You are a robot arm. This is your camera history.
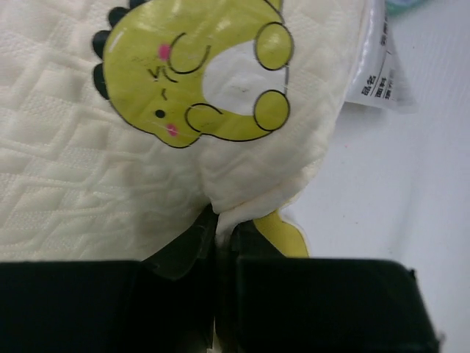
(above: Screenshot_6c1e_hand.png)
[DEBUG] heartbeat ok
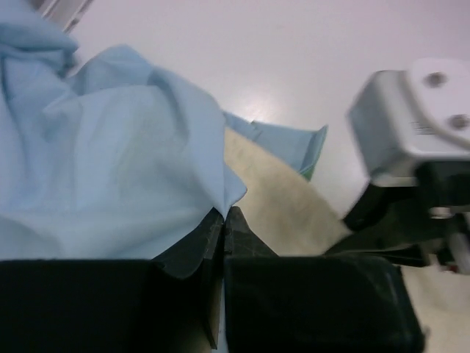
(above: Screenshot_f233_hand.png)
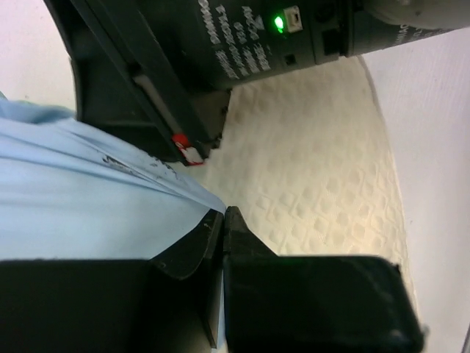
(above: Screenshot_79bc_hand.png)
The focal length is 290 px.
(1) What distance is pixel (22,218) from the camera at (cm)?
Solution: In this image, the depth of pixel (22,218) is roughly 19.4 cm.
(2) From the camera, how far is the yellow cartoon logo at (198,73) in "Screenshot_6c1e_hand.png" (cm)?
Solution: The yellow cartoon logo at (198,73) in "Screenshot_6c1e_hand.png" sits 9.3 cm from the camera.
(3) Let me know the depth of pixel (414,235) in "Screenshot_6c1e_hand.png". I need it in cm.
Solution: Measured from the camera, pixel (414,235) in "Screenshot_6c1e_hand.png" is 20.8 cm away.
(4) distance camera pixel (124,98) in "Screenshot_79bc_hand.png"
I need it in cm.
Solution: Measured from the camera, pixel (124,98) in "Screenshot_79bc_hand.png" is 13.3 cm away.
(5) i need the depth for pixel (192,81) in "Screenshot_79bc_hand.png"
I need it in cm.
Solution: The depth of pixel (192,81) in "Screenshot_79bc_hand.png" is 10.3 cm.
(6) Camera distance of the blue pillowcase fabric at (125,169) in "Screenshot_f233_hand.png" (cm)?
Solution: Judging by eye, the blue pillowcase fabric at (125,169) in "Screenshot_f233_hand.png" is 23.0 cm from the camera.
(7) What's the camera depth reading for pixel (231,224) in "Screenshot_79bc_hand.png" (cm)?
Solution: From where the picture was taken, pixel (231,224) in "Screenshot_79bc_hand.png" is about 11.3 cm away.
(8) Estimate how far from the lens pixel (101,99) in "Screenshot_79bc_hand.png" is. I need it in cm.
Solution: Pixel (101,99) in "Screenshot_79bc_hand.png" has a depth from the camera of 13.6 cm.
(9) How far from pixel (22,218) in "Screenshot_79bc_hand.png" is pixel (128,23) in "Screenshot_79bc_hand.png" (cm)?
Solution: Pixel (128,23) in "Screenshot_79bc_hand.png" and pixel (22,218) in "Screenshot_79bc_hand.png" sit about 17.6 cm from each other.
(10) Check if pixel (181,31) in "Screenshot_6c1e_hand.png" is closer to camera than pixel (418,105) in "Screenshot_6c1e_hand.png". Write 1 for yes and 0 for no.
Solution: 1
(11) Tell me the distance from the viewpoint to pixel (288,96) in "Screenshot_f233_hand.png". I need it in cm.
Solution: Relative to the camera, pixel (288,96) in "Screenshot_f233_hand.png" sits at a depth of 35.8 cm.
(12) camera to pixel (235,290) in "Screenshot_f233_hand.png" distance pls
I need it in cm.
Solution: The range from the camera to pixel (235,290) in "Screenshot_f233_hand.png" is 3.2 cm.
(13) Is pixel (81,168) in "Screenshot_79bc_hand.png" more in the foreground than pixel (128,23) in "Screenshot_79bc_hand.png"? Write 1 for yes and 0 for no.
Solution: 0
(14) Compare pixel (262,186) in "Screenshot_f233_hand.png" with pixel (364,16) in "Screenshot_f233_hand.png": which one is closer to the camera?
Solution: From the camera's viewpoint, the closer of pixel (262,186) in "Screenshot_f233_hand.png" and pixel (364,16) in "Screenshot_f233_hand.png" is pixel (262,186) in "Screenshot_f233_hand.png".
